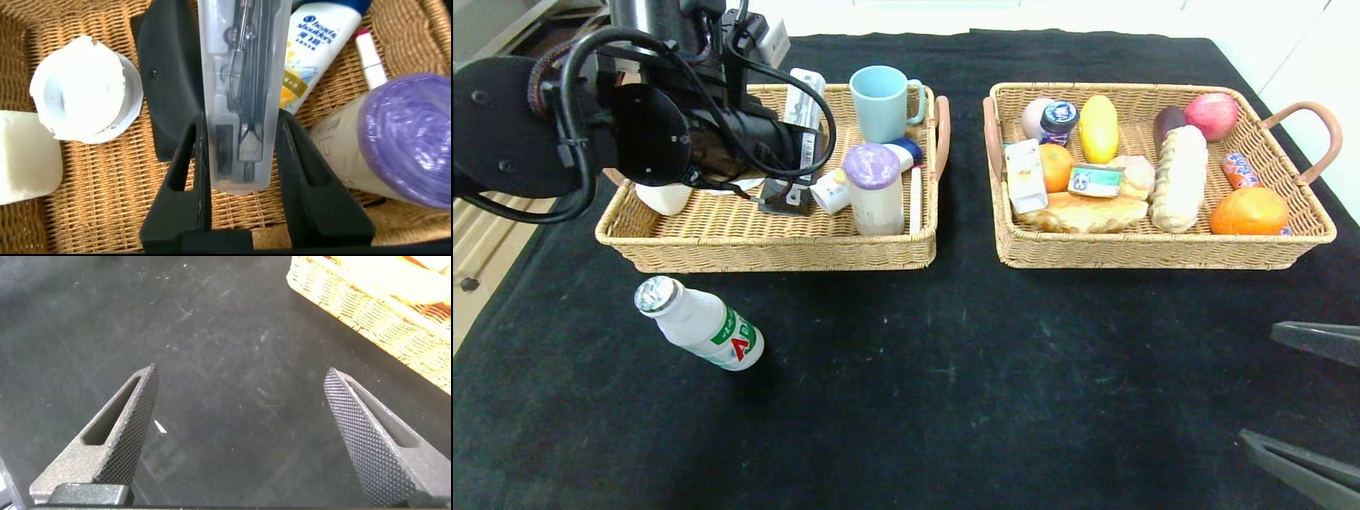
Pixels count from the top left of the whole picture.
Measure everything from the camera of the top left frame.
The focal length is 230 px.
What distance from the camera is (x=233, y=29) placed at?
86mm

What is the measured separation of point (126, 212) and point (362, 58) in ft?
0.909

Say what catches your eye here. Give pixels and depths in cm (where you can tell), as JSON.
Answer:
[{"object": "clear plastic case", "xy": [242, 77]}, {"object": "shampoo bottle", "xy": [314, 48], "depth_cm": 20.0}, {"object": "white cup", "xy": [83, 89], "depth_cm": 23.6}]

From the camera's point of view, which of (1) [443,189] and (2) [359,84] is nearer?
(1) [443,189]

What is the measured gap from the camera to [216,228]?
22.4cm

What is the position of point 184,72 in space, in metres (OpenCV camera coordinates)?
(-0.033, -0.050, 0.211)

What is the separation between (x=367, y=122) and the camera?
0.361 feet

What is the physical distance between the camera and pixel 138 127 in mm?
249

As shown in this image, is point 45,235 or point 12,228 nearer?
point 12,228

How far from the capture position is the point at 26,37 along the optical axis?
273 mm

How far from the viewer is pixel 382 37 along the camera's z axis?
0.210 m

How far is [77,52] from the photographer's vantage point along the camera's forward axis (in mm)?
222

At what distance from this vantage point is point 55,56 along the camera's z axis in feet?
0.734

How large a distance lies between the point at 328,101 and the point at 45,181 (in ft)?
0.961

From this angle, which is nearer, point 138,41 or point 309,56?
point 309,56

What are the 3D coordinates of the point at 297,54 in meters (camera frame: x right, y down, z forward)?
(0.067, -0.063, 0.200)

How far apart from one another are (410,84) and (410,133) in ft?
0.076
